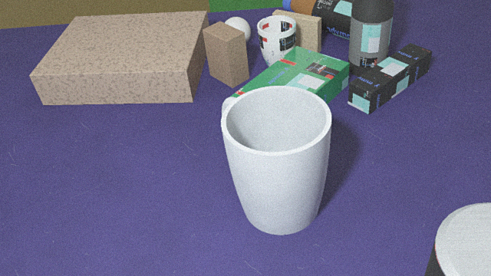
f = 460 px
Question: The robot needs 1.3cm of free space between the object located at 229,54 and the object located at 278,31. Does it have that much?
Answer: yes

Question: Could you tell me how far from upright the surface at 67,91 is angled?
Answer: 0 deg

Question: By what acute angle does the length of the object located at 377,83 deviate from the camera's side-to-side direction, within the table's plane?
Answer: 41 deg

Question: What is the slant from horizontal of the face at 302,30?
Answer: 90 deg

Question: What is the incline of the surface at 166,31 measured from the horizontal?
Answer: 0 deg

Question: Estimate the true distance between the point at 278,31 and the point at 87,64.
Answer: 23.7cm

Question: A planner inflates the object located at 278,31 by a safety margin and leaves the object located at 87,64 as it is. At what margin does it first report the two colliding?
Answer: 7.5cm

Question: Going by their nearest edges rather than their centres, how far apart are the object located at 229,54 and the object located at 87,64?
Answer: 1.2cm

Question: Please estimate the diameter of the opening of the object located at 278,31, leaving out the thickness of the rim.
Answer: 4.3cm

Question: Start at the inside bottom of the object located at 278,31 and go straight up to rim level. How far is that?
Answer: 5.0cm

